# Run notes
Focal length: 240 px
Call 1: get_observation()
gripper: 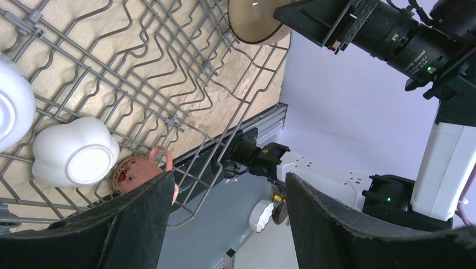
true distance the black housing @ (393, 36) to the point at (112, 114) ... 14.8 in
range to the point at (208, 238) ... 29.2 in
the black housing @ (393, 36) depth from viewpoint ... 11.4 in
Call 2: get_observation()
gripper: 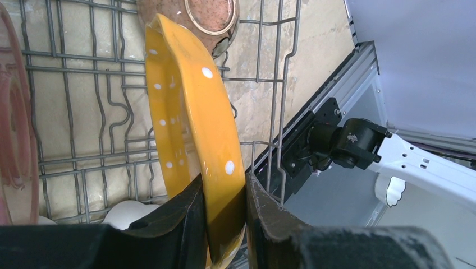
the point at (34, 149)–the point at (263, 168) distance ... 13.5 in
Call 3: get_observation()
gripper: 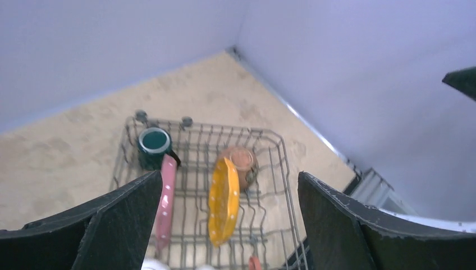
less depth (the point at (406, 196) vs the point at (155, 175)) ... The point at (155, 175)
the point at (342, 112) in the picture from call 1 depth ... 29.8 in
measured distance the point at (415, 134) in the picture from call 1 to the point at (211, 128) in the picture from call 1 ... 22.0 in
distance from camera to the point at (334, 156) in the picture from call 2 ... 17.7 in
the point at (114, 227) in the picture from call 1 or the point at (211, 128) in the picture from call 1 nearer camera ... The point at (114, 227) in the picture from call 1
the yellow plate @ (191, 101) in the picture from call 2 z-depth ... 4.3 in
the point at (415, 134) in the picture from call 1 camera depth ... 26.0 in
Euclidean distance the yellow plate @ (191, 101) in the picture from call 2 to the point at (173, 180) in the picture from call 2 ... 4.4 in
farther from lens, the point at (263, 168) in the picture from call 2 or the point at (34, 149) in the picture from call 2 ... The point at (263, 168) in the picture from call 2
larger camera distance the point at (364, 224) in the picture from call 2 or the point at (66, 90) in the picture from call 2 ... The point at (364, 224) in the picture from call 2
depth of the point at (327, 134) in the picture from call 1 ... 32.1 in
